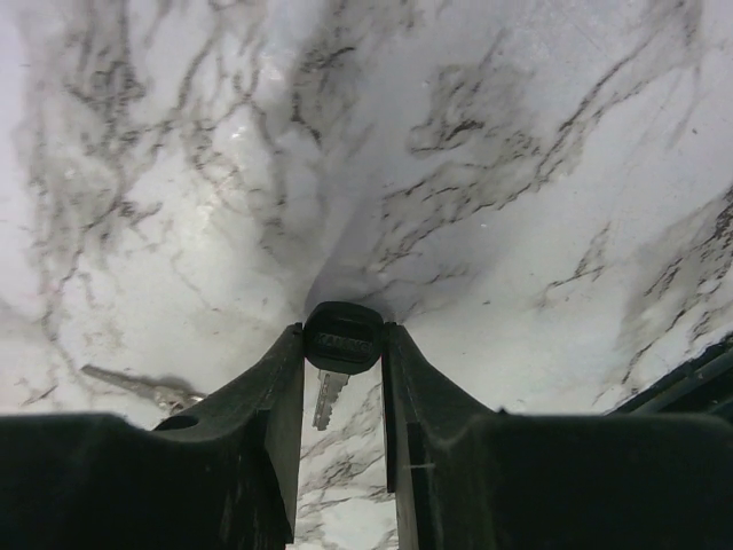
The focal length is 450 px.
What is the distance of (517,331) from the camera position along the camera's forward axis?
156mm

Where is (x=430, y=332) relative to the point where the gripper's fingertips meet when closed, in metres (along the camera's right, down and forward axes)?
(0.027, 0.000, 0.009)

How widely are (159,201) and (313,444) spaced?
120 millimetres

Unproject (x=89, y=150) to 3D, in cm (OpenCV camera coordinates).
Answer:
(-8.1, -3.7, 12.8)

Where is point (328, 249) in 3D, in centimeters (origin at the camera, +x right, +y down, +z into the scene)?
(-1.3, -0.9, 14.2)

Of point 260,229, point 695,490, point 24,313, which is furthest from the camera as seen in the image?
point 24,313

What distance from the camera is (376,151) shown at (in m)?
0.124

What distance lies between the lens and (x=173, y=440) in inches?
1.66

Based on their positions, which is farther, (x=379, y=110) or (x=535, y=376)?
(x=535, y=376)

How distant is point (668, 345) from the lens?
0.156m

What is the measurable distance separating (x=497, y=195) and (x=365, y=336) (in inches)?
2.37

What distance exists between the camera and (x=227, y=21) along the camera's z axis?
0.354ft

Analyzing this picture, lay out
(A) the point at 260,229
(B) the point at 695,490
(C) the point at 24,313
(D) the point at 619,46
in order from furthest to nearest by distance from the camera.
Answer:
(C) the point at 24,313
(A) the point at 260,229
(D) the point at 619,46
(B) the point at 695,490

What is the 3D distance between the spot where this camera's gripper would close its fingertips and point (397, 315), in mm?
18

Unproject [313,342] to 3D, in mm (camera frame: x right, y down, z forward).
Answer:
(-18, 21, 146)

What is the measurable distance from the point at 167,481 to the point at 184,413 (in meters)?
0.039

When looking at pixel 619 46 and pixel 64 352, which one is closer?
pixel 619 46

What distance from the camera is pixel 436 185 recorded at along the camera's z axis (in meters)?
0.128

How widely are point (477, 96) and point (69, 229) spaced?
0.131 meters

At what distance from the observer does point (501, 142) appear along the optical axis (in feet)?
0.395

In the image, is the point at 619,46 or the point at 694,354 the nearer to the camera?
the point at 619,46

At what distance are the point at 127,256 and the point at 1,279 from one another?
0.165 ft

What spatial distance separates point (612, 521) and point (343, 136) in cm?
10.9

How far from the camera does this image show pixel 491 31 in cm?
10.6

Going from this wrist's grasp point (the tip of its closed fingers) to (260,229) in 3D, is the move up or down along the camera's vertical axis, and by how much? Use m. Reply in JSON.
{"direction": "up", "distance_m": 0.034}

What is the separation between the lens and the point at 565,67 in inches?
4.31

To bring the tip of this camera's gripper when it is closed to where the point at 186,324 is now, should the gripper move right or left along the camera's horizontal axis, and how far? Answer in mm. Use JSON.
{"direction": "left", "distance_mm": 61}
